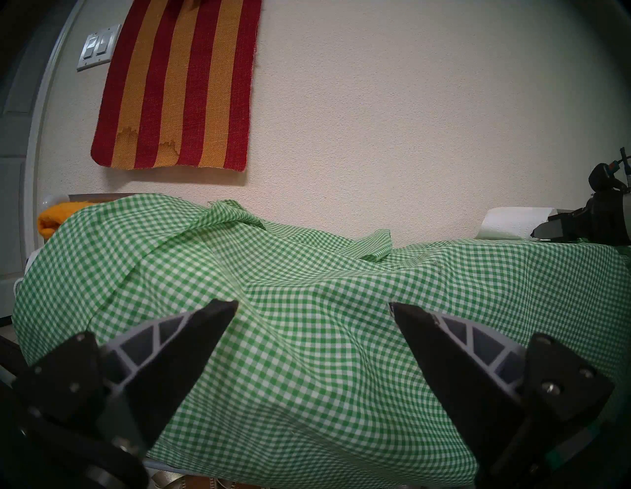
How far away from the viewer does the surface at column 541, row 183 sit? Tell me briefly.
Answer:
Somewhere near 56.9 cm.
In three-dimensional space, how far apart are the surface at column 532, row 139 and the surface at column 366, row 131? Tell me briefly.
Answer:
Around 49.7 cm, point to point.
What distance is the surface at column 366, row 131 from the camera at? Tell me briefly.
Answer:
Estimated at 50.5 cm.
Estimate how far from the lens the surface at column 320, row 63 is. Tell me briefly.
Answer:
Approximately 47.6 cm.
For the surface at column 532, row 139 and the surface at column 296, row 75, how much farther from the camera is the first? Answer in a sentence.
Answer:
It's 7.5 cm deeper.
